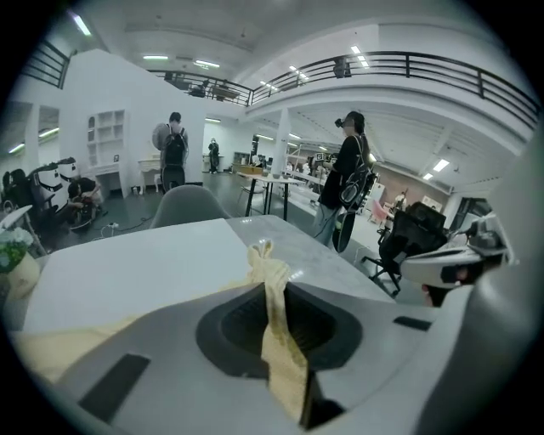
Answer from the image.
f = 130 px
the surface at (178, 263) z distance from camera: 0.267 m.
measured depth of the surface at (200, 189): 0.640 m.
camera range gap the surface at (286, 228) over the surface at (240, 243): 0.140 m.
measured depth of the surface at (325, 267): 0.369 m.
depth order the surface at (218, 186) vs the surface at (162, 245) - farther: The surface at (218, 186).
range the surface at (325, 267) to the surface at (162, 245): 0.488 m.
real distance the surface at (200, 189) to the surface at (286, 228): 0.515 m.
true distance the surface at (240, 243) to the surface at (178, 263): 0.185 m.
